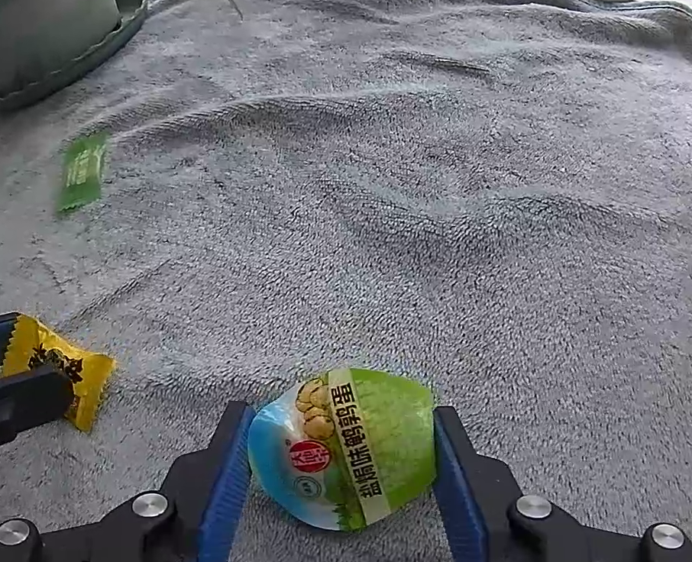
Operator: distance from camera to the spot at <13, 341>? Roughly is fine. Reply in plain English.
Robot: By my estimate, the spot at <13, 341> is 13 centimeters from the camera.
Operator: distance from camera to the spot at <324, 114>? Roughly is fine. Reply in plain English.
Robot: By my estimate, the spot at <324, 114> is 19 centimeters from the camera.
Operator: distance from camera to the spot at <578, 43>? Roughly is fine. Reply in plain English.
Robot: By my estimate, the spot at <578, 43> is 21 centimeters from the camera.
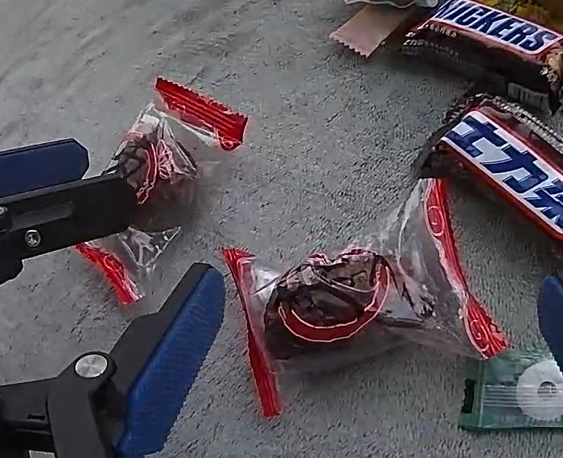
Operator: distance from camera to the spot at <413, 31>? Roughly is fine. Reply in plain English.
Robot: By my estimate, the spot at <413, 31> is 16 centimeters from the camera.
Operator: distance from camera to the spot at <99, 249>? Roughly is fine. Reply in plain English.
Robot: By my estimate, the spot at <99, 249> is 17 centimeters from the camera.
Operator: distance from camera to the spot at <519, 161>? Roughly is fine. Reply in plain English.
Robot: By my estimate, the spot at <519, 161> is 12 centimeters from the camera.
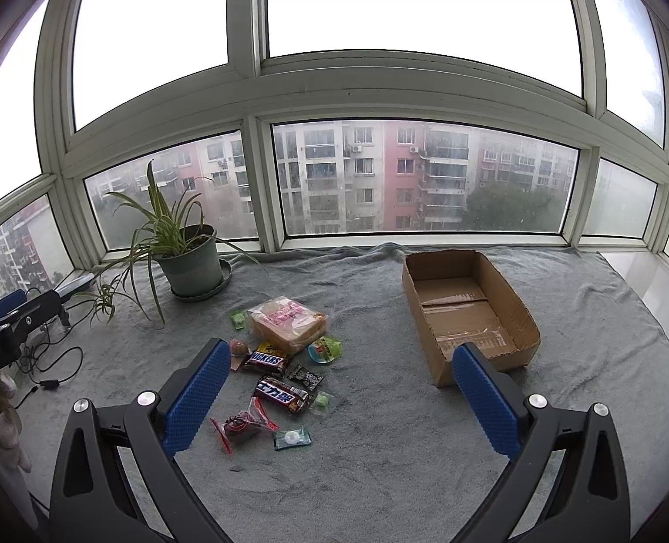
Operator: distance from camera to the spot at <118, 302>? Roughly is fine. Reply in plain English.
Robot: By my estimate, the spot at <118, 302> is 50 centimeters from the camera.
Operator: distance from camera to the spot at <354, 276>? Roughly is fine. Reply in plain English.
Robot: By my estimate, the spot at <354, 276> is 55 centimeters from the camera.
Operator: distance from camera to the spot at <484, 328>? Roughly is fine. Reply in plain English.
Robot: By my estimate, the spot at <484, 328> is 39 centimeters from the camera.
